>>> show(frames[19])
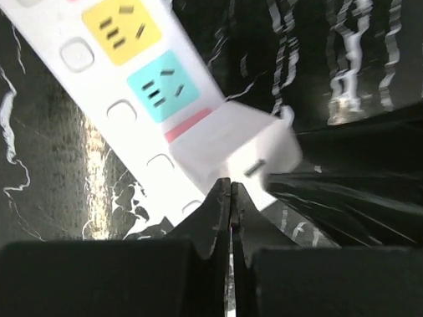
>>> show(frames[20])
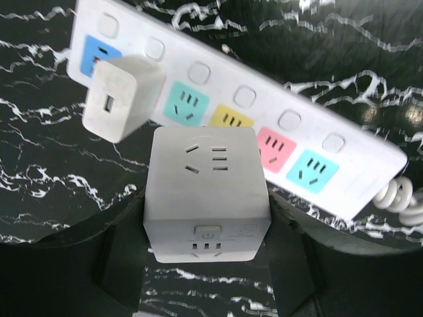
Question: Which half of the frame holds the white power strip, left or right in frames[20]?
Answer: right

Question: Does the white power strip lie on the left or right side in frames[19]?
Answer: left

